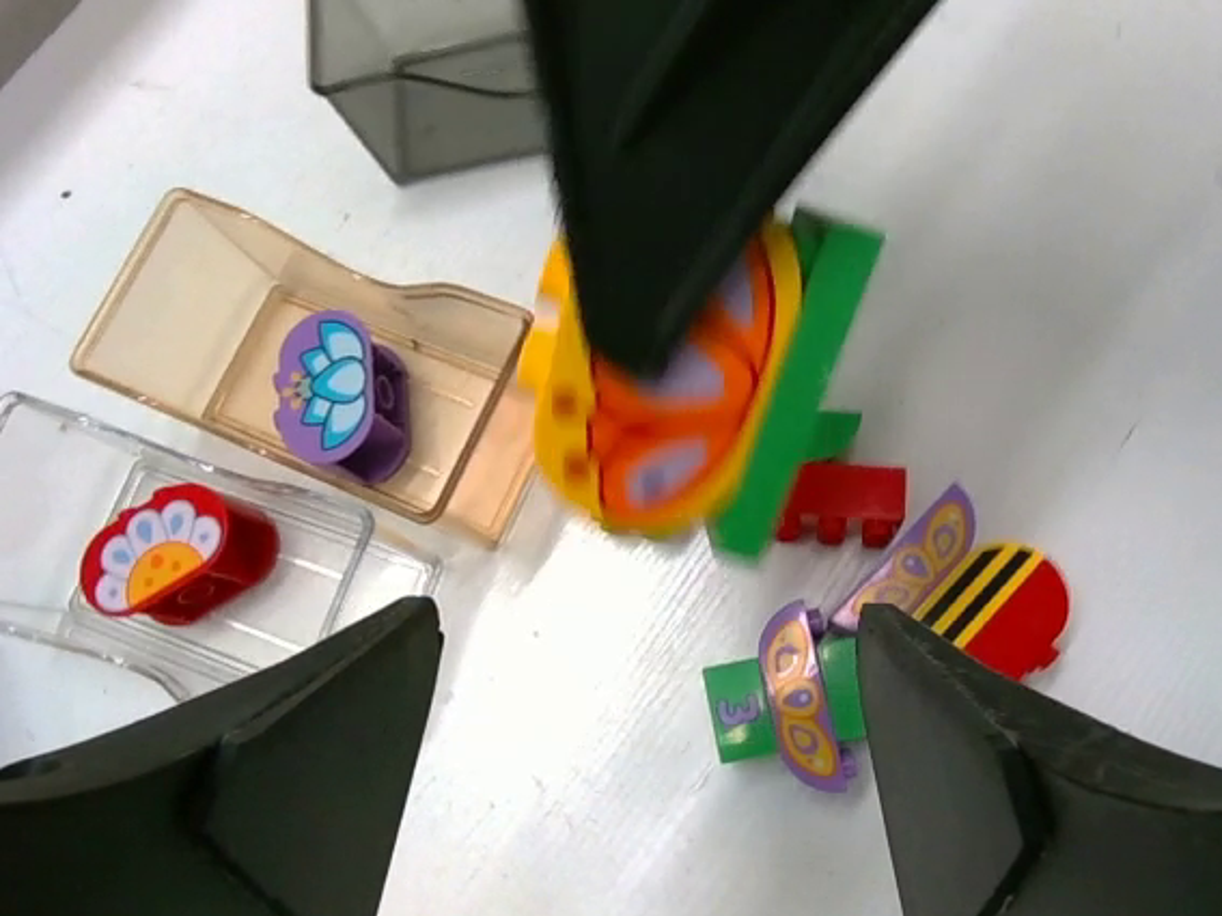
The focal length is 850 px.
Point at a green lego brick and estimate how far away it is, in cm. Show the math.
Location: (850, 248)
Opposite edges: (734, 553), (860, 230)
Span in the image = √((860 - 734)² + (553 - 230)²) = 347 px
Physical span ≈ 6.1 cm
Distance from the camera = focal length × physical span / span in the image = 850 × 6.1 / 347 = 14.9 cm
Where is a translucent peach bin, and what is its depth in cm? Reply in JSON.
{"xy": [203, 302], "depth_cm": 34.7}
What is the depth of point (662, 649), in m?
0.318
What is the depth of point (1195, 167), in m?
0.333
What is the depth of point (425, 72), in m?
0.392
